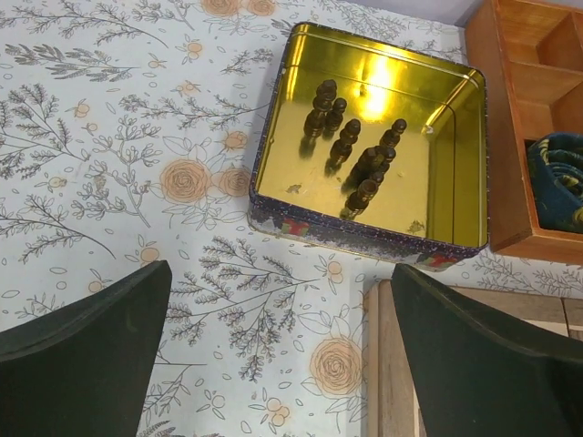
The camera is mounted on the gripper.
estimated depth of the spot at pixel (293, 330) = 28 cm.
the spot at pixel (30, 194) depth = 29 cm.
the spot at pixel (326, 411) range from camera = 26 cm.
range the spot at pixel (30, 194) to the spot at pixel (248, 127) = 17 cm.
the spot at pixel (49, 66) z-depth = 33 cm.
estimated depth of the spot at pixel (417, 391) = 12 cm.
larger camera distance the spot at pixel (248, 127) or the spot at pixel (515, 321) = The spot at pixel (248, 127).
